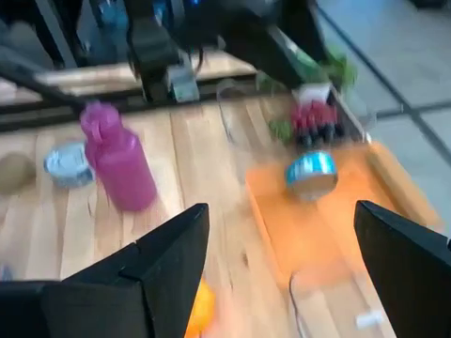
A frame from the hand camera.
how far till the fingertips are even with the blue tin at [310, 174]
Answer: 0.336 m
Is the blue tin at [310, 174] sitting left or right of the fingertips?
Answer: Right
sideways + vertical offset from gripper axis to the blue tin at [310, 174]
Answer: 0.067 m right / 0.119 m down
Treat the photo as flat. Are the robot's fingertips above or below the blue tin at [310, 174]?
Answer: Below
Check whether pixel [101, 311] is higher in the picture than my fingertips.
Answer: No
